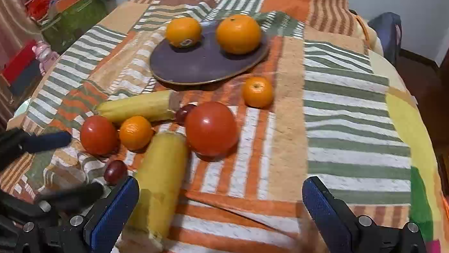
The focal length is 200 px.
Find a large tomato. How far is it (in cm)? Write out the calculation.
Position in the image: (211, 127)
Opposite edges: (207, 102), (215, 156)
Size in pixels = √((215 - 207)² + (156 - 102)²) = 55 px
Actual size ≈ 4.8 cm
Depth = focal length · actual size / size in pixels = 200 · 4.8 / 55 = 17.5 cm
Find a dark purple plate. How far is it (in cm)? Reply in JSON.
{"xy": [199, 64], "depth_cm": 29.3}
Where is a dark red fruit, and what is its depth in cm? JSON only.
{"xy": [115, 171], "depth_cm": 17.0}
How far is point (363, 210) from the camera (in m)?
0.132
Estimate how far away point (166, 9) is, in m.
0.430
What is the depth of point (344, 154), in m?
0.155
